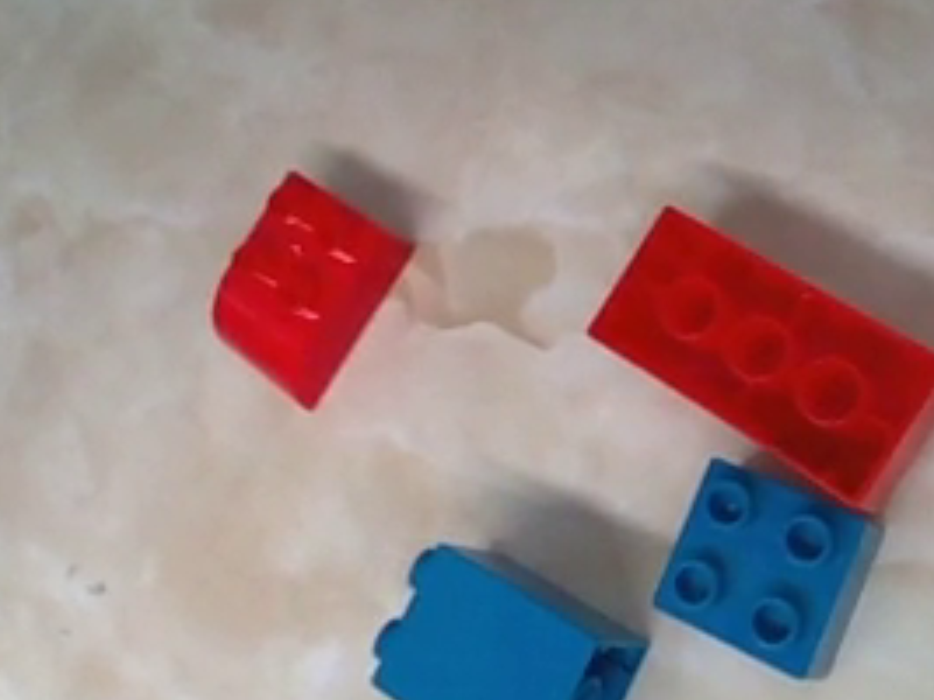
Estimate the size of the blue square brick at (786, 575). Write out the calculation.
Physical size ≈ 3.4 cm
Edge pixels: (683, 531), (856, 606)
Apparent size = √((856 - 683)² + (606 - 531)²) = 189 px
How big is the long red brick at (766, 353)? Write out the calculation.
Physical size ≈ 6.6 cm
Edge pixels: (625, 269), (919, 446)
Apparent size = √((919 - 625)² + (446 - 269)²) = 343 px
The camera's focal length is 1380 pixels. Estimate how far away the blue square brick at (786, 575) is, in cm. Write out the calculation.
Depth = focal length · physical size / apparent size = 1380 · 3.4 / 189 = 24.8 cm
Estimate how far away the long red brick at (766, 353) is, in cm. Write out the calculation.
Depth = focal length · physical size / apparent size = 1380 · 6.6 / 343 = 26.6 cm
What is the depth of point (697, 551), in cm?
26.3
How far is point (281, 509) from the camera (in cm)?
33.3
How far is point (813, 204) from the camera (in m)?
0.291
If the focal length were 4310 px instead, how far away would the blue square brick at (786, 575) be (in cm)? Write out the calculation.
Depth = focal length · physical size / apparent size = 4310 · 3.4 / 189 = 77.5 cm
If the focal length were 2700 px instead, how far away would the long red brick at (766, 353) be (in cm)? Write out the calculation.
Depth = focal length · physical size / apparent size = 2700 · 6.6 / 343 = 52.0 cm
